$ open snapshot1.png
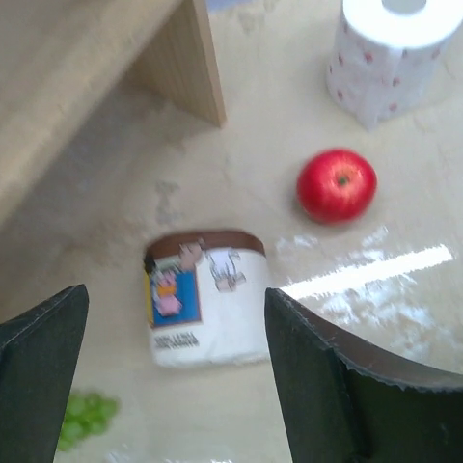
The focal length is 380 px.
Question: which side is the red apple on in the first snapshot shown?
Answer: Right

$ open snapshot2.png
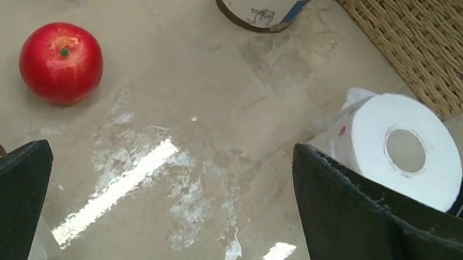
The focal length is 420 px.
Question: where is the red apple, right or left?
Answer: Left

